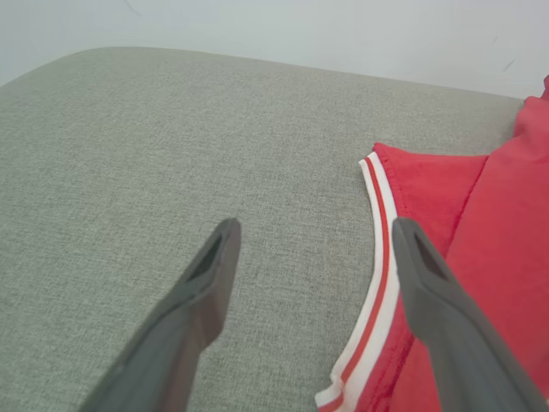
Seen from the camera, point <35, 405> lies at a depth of 0.158 meters.
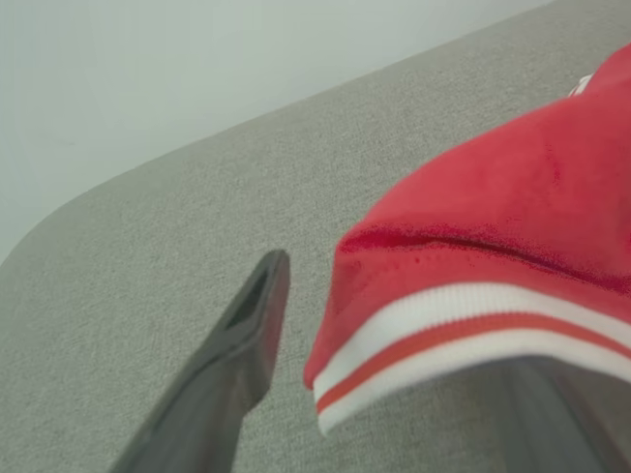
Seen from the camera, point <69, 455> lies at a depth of 0.207 meters.
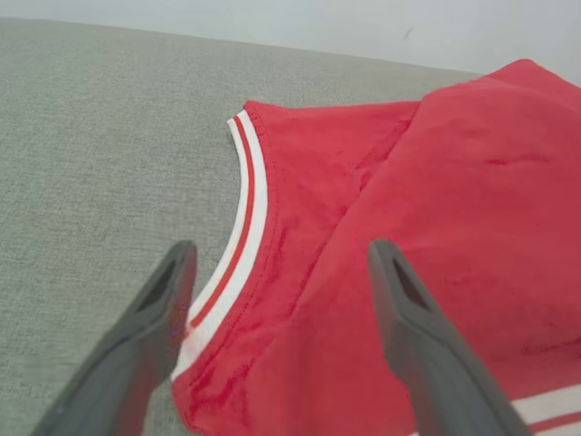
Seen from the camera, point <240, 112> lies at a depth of 0.271 meters.
